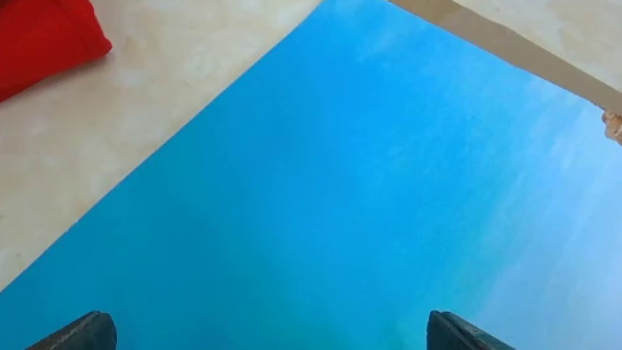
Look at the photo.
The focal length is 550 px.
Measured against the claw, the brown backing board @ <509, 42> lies right.
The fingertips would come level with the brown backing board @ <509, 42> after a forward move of 6 inches.
